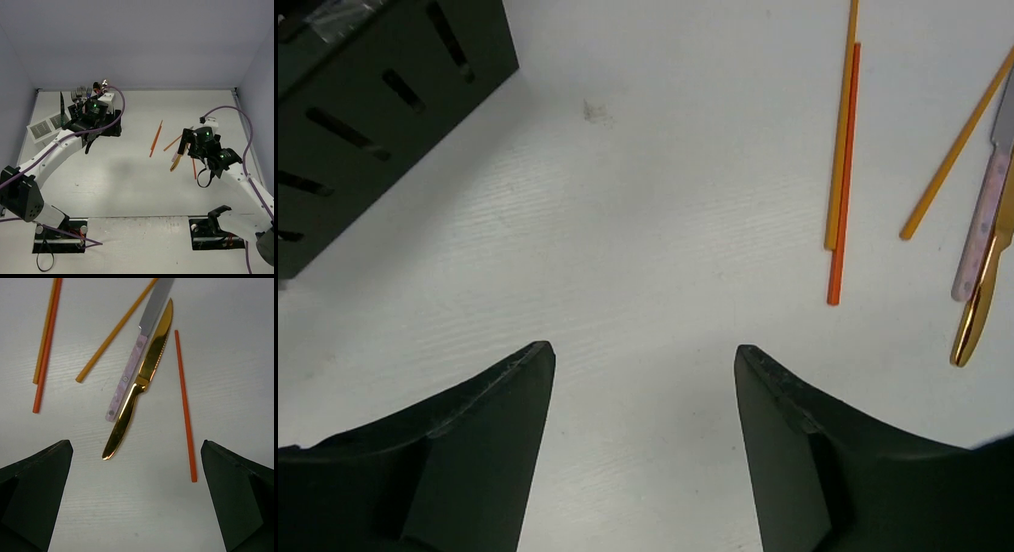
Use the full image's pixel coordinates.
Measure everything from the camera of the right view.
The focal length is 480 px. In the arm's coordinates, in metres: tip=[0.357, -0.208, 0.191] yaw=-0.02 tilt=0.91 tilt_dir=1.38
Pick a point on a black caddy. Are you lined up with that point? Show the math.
Black caddy: pixel (375, 109)
Spot straight below the gripper: (599, 327)
Error right in the picture ~ -0.107 m
Error up in the picture ~ 0.102 m
Picture right, in the arm's axes = (cos(yaw), sin(yaw)) = (cos(-0.02), sin(-0.02)) = (1.000, -0.020)
Picture up, in the arm's axes = (-sin(yaw), cos(yaw)) = (0.020, 1.000)
Move = error right * picture right + error up * picture up = -0.107 * (1.000, -0.020) + 0.102 * (0.020, 1.000) = (-0.105, 0.104) m
Target = tip + move = (0.357, -0.208) + (-0.105, 0.104) = (0.252, -0.104) m
Distance to move = sqrt((-0.105)**2 + 0.104**2) = 0.148 m
Lined up (within 0.02 m)? 0.148 >= 0.02, so no
